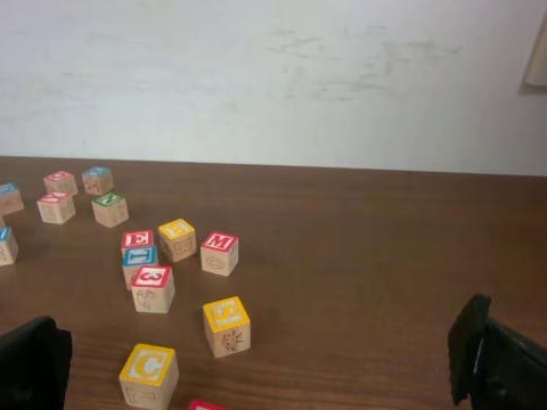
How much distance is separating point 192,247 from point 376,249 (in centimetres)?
20.7

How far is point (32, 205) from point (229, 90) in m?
0.332

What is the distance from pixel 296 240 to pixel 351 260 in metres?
0.066

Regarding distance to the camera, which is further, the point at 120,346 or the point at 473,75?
the point at 473,75

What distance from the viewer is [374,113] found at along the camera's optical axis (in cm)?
58.5

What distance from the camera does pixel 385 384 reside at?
279 millimetres

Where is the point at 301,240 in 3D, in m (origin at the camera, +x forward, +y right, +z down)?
(0.439, 0.032, 0.042)

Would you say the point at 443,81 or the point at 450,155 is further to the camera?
the point at 450,155

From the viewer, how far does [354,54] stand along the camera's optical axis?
543 millimetres

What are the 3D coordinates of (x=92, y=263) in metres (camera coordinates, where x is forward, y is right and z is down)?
(0.383, -0.195, 0.063)

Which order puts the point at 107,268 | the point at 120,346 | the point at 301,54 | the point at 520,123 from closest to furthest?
the point at 120,346 → the point at 107,268 → the point at 301,54 → the point at 520,123

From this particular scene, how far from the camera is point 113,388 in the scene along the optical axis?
0.261 metres

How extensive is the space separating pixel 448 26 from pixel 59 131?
0.625 metres

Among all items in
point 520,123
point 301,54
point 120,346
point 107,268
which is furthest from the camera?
point 520,123

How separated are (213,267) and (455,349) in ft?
0.985

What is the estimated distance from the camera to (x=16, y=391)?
0.231ft

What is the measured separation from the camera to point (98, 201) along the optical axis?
1.445ft

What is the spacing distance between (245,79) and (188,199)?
0.206 meters

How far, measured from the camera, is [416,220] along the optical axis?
1.608 feet

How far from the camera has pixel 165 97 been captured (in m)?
0.577

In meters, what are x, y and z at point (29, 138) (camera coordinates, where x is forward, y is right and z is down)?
(0.616, -0.433, -0.119)

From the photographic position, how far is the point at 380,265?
40.5 cm
